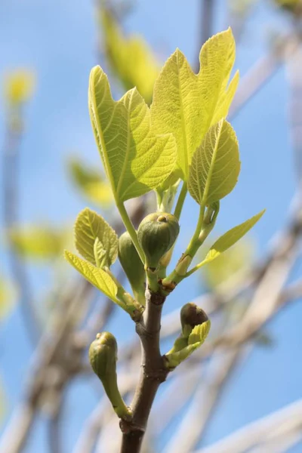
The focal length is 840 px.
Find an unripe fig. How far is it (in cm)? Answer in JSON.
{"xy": [108, 370], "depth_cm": 33.9}
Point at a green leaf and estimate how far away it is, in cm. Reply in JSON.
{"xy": [195, 95], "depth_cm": 35.9}
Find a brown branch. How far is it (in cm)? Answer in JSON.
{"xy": [147, 374], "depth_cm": 33.7}
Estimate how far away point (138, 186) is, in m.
0.363
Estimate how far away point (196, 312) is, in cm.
35.5
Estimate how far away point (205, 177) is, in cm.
34.9
